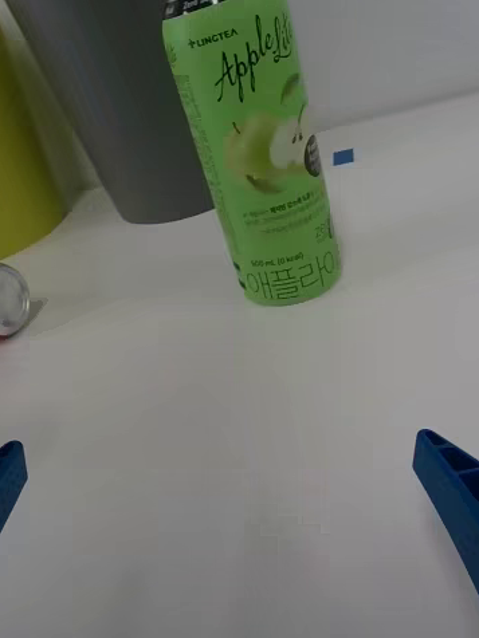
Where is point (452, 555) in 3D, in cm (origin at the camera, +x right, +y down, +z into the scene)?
(6.6, 7.3, 16.7)

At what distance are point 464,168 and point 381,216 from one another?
86mm

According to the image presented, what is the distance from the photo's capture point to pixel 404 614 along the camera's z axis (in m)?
0.157

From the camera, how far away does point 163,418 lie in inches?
10.09

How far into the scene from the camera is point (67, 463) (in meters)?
0.248

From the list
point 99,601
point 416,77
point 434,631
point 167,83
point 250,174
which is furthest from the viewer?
point 416,77

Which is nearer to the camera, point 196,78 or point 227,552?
point 227,552

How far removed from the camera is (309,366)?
0.259 metres

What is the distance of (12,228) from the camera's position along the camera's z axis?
0.505 metres

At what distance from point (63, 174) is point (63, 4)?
0.894ft

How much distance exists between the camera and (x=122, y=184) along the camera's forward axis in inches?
18.21

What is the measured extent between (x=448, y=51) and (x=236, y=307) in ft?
1.300

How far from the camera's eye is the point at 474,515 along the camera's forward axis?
0.364 feet

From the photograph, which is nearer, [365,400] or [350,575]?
[350,575]

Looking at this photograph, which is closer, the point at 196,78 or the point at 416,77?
the point at 196,78

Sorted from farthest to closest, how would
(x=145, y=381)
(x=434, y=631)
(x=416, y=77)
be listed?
1. (x=416, y=77)
2. (x=145, y=381)
3. (x=434, y=631)

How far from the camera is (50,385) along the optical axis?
1.010 feet

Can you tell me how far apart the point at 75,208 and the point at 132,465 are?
42.3 cm

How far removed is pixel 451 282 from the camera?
284 mm

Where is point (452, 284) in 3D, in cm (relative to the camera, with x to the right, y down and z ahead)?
(11.3, -1.8, 28.2)

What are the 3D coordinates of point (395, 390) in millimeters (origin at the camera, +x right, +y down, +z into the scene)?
(67, 31, 231)

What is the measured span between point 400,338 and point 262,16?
161mm

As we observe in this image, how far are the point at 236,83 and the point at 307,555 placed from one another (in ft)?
0.650
